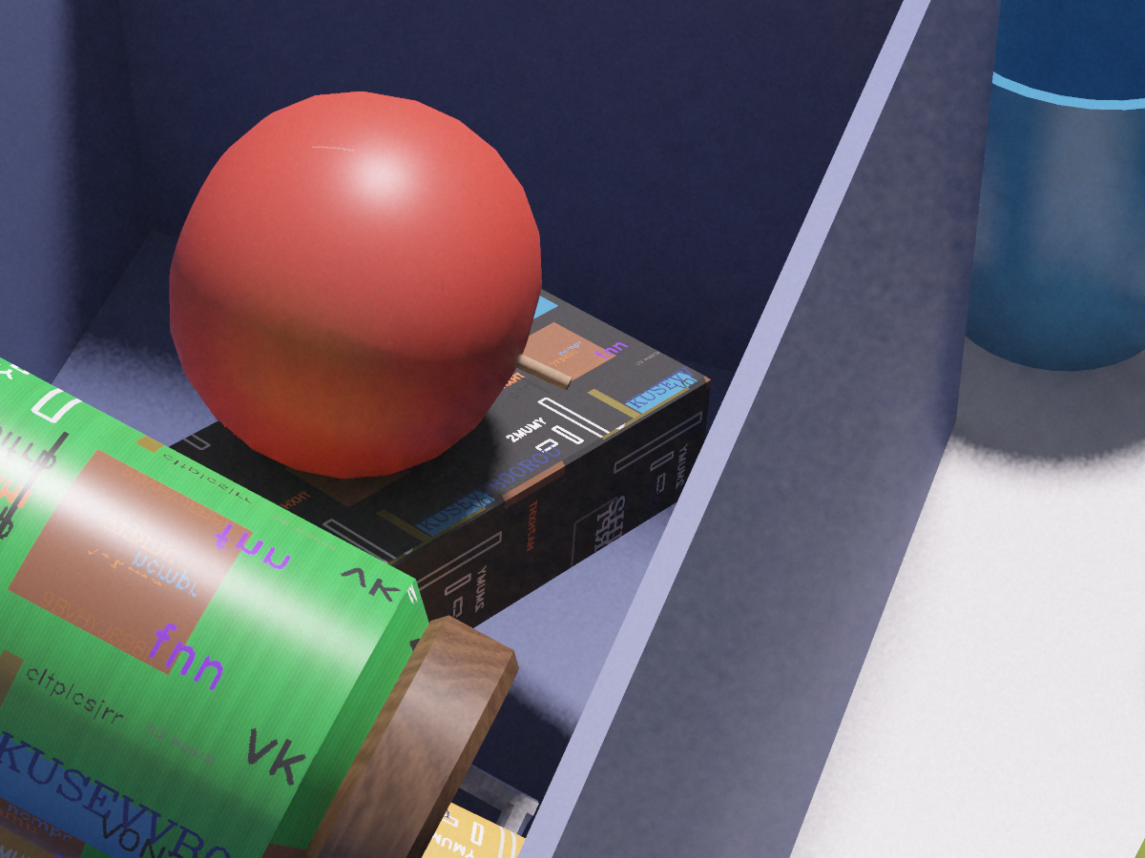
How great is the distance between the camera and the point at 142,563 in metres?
0.467

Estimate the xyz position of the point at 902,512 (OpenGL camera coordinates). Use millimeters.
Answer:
(69, -18, -691)

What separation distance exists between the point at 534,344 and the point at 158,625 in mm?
177

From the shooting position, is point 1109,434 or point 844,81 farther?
point 1109,434

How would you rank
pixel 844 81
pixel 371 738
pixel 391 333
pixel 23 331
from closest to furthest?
pixel 371 738, pixel 391 333, pixel 844 81, pixel 23 331

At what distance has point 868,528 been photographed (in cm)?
65.2

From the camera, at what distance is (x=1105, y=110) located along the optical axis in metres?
0.677

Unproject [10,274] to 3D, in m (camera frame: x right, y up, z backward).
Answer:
(-0.121, 0.033, -0.709)

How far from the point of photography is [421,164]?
55.3cm

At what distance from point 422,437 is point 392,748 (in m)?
0.106

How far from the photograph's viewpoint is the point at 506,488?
0.588 meters

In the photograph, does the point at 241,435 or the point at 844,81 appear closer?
the point at 241,435

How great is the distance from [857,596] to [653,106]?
0.381 ft

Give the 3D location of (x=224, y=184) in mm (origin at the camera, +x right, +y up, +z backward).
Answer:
(-59, 41, -558)

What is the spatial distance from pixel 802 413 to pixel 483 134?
19.0cm

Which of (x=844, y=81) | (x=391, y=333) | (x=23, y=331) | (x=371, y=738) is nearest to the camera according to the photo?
(x=371, y=738)

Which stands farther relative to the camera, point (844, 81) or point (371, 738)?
point (844, 81)

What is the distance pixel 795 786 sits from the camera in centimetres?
64.1

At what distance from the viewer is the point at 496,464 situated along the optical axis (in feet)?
1.949

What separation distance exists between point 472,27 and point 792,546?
17.6 cm

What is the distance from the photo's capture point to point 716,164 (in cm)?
70.3

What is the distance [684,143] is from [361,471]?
0.527 ft

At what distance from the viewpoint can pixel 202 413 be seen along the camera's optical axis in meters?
0.738
